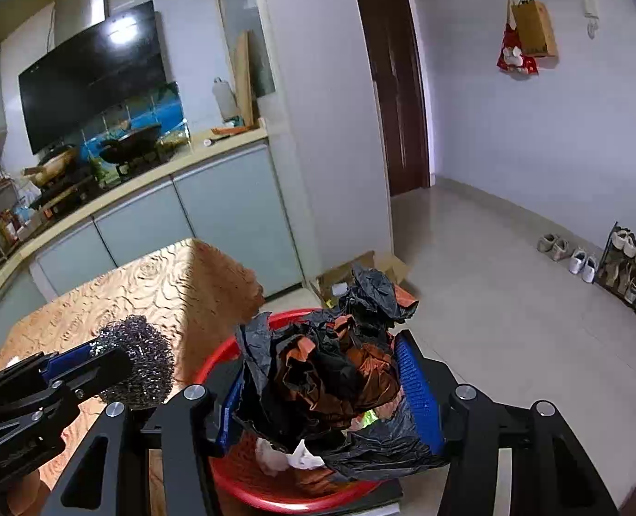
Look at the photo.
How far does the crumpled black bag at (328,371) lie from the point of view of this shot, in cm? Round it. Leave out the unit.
9
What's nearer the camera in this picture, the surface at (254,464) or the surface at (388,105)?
surface at (254,464)
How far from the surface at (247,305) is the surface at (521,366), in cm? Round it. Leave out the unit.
96
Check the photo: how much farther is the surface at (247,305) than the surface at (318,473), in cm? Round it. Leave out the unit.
41
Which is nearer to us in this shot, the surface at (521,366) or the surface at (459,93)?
surface at (521,366)
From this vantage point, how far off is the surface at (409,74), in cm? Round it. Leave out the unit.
169
